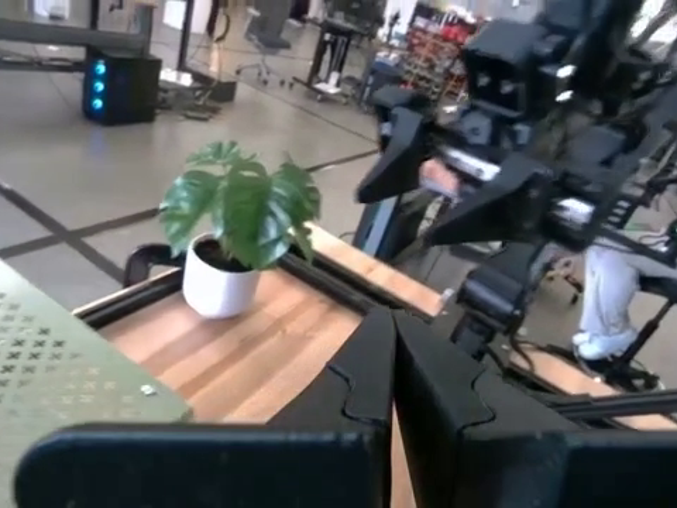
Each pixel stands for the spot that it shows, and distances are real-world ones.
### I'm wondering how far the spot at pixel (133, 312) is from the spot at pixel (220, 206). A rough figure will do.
0.20 metres

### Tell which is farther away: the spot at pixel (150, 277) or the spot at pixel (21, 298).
The spot at pixel (150, 277)

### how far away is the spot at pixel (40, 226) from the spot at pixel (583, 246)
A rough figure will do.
2.39 metres

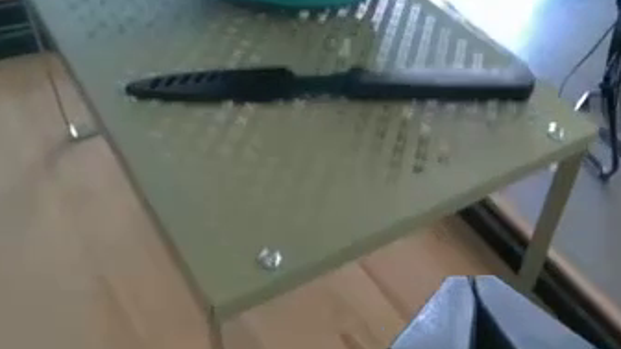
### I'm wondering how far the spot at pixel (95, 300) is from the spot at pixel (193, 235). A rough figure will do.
0.19 metres

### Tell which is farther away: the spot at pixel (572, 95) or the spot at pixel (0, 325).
The spot at pixel (572, 95)

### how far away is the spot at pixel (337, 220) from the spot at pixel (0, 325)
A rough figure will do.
0.25 metres

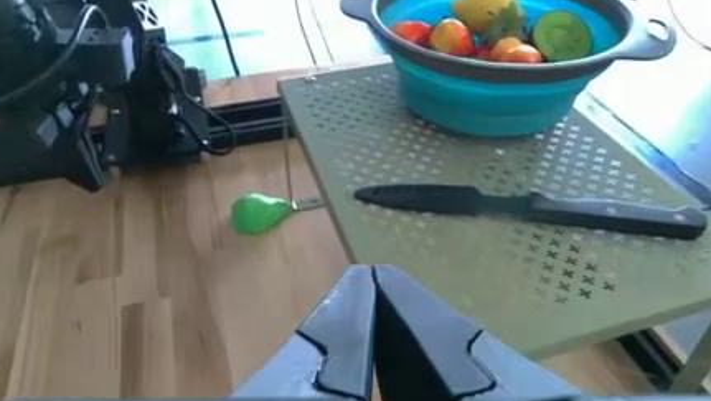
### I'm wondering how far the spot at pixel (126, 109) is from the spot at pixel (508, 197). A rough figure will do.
0.50 metres

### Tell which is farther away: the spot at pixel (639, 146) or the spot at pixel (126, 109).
The spot at pixel (639, 146)

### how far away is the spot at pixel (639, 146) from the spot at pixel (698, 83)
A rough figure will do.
0.72 metres

